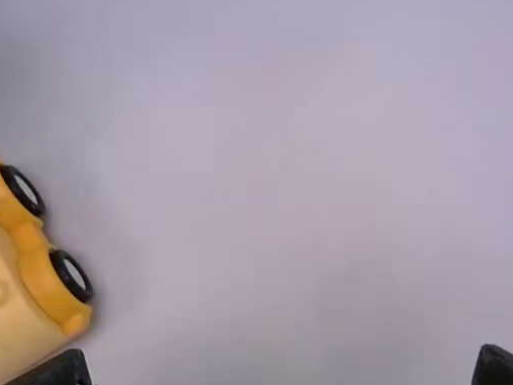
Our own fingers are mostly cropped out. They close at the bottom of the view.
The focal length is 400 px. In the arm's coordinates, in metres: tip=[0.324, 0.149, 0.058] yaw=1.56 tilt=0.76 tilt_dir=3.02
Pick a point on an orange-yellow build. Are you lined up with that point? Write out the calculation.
Orange-yellow build: at (17, 313)
Where the gripper would land if it went straight down: (263, 360)
Gap right in the picture: about -0.093 m
Gap up in the picture: about 0.018 m
Picture right, in the arm's axes = (cos(yaw), sin(yaw)) = (cos(1.56), sin(1.56)) = (0.011, 1.000)
Picture up, in the arm's axes = (-sin(yaw), cos(yaw)) = (-1.000, 0.011)
Move = gap right * picture right + gap up * picture up = -0.093 * (0.011, 1.000) + 0.018 * (-1.000, 0.011) = (-0.019, -0.093) m
Goal = tip + move = (0.324, 0.149) + (-0.019, -0.093) = (0.305, 0.056) m
Distance to move = sqrt((-0.019)^2 + (-0.093)^2) = 0.095 m
Lined up (within 0.02 m)? 0.095 >= 0.02, so no
